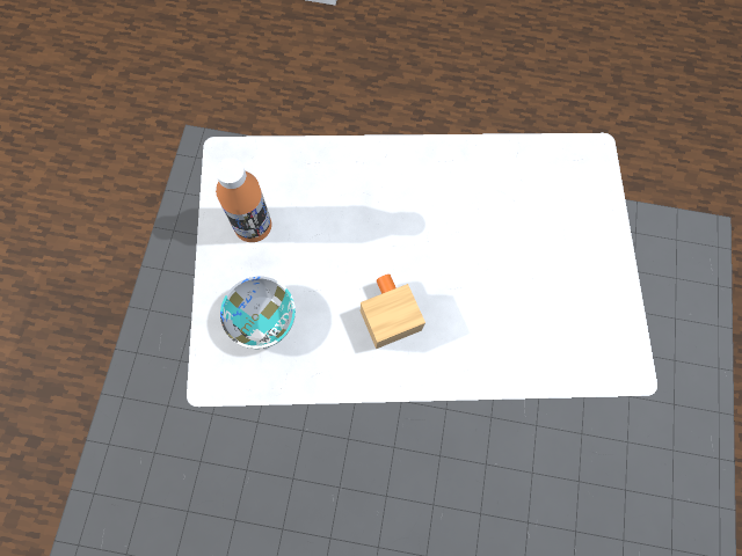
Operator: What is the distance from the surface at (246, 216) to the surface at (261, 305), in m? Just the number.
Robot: 0.12
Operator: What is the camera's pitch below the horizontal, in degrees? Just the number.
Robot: 72
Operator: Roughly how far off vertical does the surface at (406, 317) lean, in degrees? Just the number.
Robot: 90
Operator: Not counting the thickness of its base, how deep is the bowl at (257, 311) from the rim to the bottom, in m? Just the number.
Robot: 0.03
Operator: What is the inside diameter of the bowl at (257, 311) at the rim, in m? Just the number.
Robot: 0.08
